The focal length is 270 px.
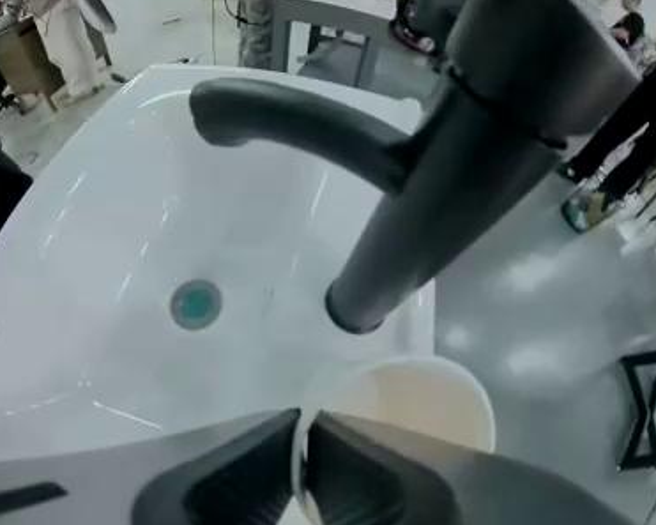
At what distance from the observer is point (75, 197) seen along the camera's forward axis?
20.1cm

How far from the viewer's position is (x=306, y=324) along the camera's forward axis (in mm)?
190

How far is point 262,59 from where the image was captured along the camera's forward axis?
1115mm

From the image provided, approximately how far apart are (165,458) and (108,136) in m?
0.351

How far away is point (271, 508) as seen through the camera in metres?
0.080

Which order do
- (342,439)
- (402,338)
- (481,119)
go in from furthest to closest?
(402,338)
(342,439)
(481,119)

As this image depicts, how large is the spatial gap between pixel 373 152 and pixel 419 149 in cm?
1.5

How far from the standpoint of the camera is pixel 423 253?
10.6 cm

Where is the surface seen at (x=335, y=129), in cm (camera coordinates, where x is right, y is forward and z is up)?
(0.3, 8.8, 4.6)

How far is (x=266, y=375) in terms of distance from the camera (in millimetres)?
172

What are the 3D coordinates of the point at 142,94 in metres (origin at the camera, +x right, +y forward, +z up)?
(-0.250, 0.286, 0.236)

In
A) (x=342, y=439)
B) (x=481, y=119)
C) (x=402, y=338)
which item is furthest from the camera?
(x=402, y=338)

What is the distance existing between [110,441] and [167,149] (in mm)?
291

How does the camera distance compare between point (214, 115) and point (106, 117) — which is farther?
point (106, 117)

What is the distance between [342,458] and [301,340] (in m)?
0.107

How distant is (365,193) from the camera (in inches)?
9.90

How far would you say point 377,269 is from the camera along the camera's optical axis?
12.6 cm

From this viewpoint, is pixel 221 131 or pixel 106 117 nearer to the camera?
pixel 221 131

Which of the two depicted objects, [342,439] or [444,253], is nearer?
[342,439]

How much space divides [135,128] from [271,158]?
0.179 m

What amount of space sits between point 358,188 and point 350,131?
0.560 feet

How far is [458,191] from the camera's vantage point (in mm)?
80

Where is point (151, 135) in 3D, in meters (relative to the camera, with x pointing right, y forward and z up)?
(-0.202, 0.258, 0.151)
